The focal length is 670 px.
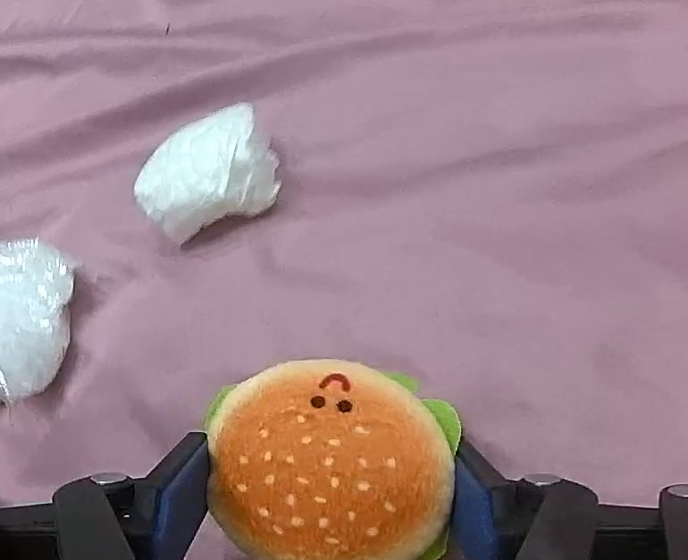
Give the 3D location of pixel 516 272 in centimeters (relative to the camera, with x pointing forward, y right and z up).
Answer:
(18.3, 4.9, 0.2)

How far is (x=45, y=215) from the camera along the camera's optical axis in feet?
0.835

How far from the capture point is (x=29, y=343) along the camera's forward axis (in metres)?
0.199

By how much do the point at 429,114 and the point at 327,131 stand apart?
36 mm

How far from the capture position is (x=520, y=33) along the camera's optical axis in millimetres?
228

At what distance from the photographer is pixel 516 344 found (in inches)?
6.82

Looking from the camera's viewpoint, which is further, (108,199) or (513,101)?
(108,199)

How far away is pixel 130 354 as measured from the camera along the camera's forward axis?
205 millimetres

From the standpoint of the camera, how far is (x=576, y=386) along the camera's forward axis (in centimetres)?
16.4

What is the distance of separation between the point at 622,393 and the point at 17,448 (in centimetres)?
18.7

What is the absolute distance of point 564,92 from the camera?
0.686 ft

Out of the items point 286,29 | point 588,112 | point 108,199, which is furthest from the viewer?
point 286,29

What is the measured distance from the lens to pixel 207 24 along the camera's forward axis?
29.0 cm

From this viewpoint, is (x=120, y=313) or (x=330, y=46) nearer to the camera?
(x=120, y=313)

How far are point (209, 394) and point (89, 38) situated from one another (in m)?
0.224

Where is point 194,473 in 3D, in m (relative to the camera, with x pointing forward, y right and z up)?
(0.110, -0.026, -0.033)

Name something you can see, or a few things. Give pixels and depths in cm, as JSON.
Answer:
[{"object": "burger plush", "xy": [332, 468], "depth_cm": 10.9}]

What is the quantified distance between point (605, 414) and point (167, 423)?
122 mm
